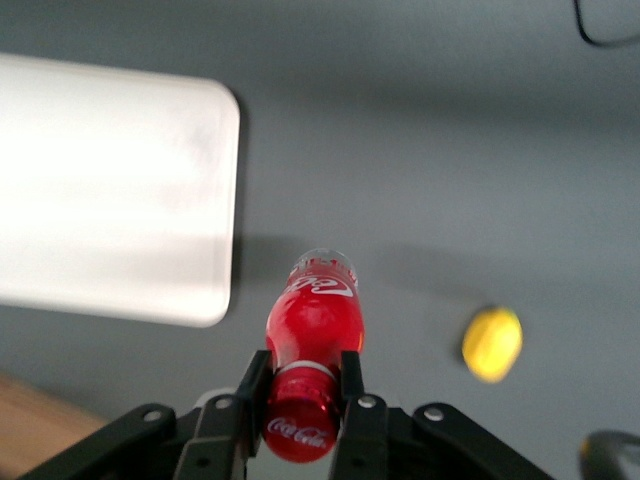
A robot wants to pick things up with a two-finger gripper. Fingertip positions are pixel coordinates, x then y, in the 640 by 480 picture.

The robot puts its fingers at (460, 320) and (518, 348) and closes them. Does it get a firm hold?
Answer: Yes

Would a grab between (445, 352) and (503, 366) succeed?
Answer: Yes

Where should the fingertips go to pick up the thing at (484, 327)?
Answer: [[451, 339], [522, 342]]

